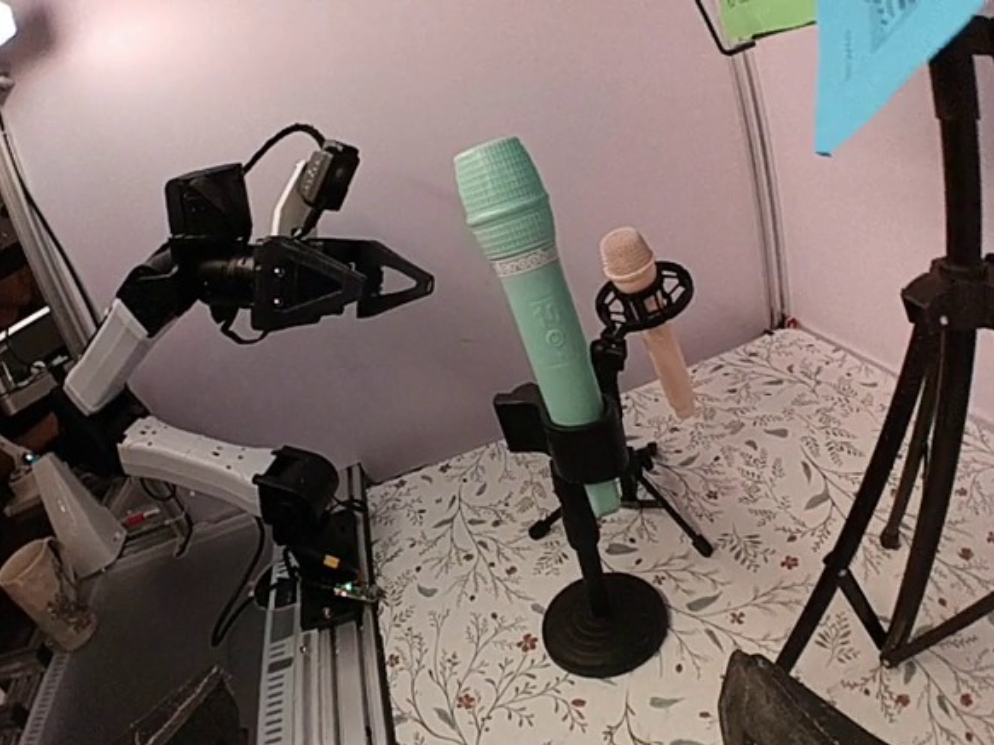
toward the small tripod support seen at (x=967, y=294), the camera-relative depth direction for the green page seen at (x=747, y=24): closer
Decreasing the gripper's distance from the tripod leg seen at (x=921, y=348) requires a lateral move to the right.
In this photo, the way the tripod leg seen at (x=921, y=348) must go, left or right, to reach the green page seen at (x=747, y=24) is left.
